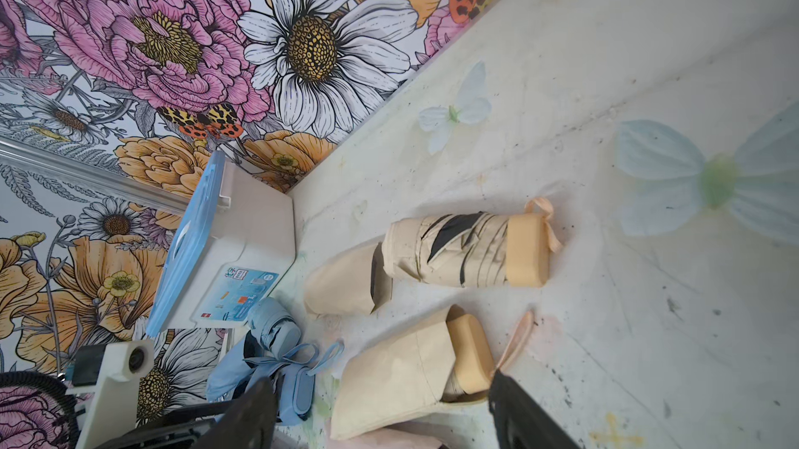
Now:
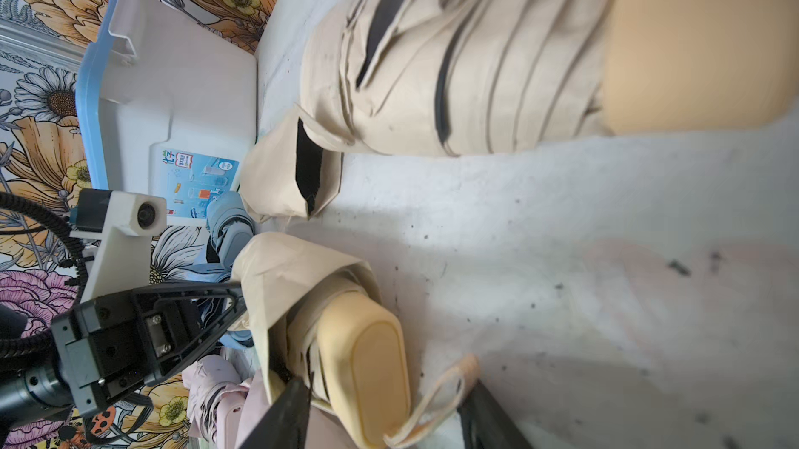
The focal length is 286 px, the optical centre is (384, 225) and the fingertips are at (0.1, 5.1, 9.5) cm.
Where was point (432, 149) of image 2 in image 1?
[456, 285]
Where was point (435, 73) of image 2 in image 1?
[460, 264]
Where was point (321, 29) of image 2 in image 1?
[399, 229]
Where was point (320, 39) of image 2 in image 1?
[398, 235]
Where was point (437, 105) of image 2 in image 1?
[460, 273]
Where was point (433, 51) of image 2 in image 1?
[458, 258]
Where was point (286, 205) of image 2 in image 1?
[357, 307]
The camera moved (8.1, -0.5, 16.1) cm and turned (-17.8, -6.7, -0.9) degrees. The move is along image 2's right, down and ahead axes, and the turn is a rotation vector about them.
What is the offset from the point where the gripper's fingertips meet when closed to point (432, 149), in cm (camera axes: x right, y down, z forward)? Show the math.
Match in image 1: (456, 285)
Lens distortion: small
Corrected for the turn = (456, 285) rotated by (17.8, 6.7, 0.9) degrees = (491, 197)
Shift in x = 491 - 432 = 59 px
Pixels from centre = 491 - 384 = 107 px
Depth = (focal length * move right - pixels from centre * move ahead) / shift = (286 * 8.1 - 107 * 16.1) / 59 = (2316.6 - 1722.7) / 59 = 593.9 / 59 = 10.1 cm
Right of the camera ≈ 1.7 cm
Down from the camera ≈ -2.5 cm
Offset = (right, down, depth) - fingertips = (1.7, -2.5, 10.1) - (0.1, 5.1, 9.5) = (1.6, -7.6, 0.6) cm
Between the fingers? no
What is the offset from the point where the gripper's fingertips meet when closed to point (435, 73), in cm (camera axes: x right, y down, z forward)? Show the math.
Match in image 1: (460, 264)
Lens distortion: small, but non-square pixels can throw off triangulation
Depth ≈ 8.0 cm
Right of the camera ≈ 1.4 cm
Down from the camera ≈ -4.0 cm
Offset = (right, down, depth) - fingertips = (1.4, -4.0, 8.0) - (0.1, 5.1, 9.5) = (1.3, -9.1, -1.5) cm
Between the fingers? no
